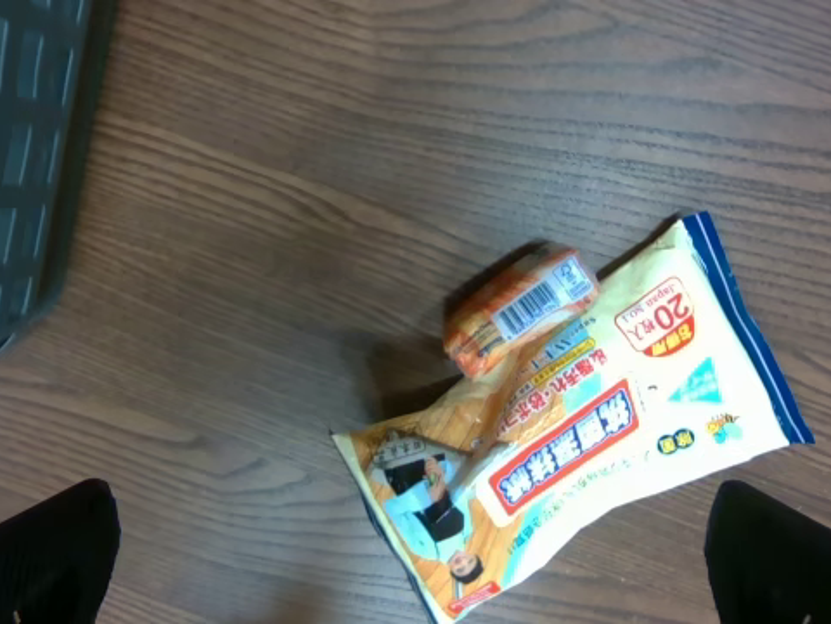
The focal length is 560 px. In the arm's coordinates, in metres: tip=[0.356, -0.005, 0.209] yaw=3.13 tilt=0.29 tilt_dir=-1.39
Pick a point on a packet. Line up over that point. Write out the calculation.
Packet: pixel (632, 399)
Spot straight below the gripper: (423, 305)
Error right in the image ≈ 0.106 m
Error up in the image ≈ -0.041 m
Image right, in the arm's axes = (cos(yaw), sin(yaw)) = (cos(3.13), sin(3.13)) = (-1.000, 0.012)
Image up, in the arm's axes = (-sin(yaw), cos(yaw)) = (-0.012, -1.000)
Move = error right · image right + error up · image up = 0.106 · (-1.000, 0.012) + (-0.041) · (-0.012, -1.000) = (-0.106, 0.042) m
Goal = tip + move = (0.356, -0.005) + (-0.106, 0.042) = (0.250, 0.037) m
Distance to move = √((-0.106)² + 0.042²) = 0.114 m
Lined up to begin with (within 0.02 m)? 0.114 ≥ 0.02, so no
